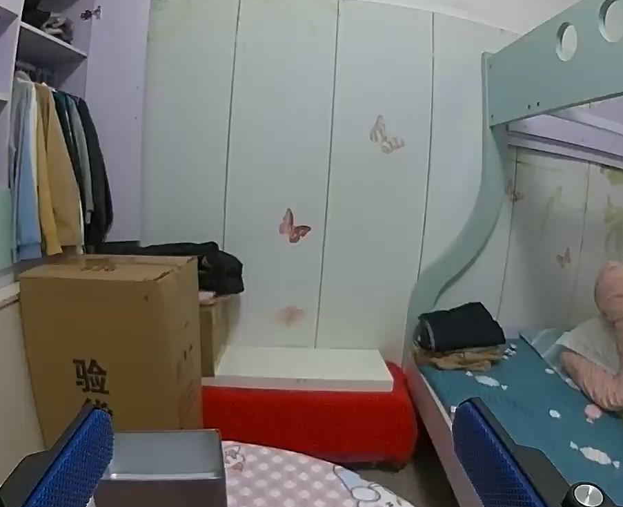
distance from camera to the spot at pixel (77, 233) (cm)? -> Somewhere near 124.1 centimetres.
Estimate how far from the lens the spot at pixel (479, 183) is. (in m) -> 1.683 metres, roughly.
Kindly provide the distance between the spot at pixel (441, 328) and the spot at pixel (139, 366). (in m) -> 1.066 metres or so.
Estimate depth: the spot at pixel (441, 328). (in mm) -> I'd estimate 1527 millimetres.
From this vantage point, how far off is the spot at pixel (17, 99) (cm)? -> Its depth is about 104.3 centimetres.
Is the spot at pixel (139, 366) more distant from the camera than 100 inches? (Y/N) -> N.
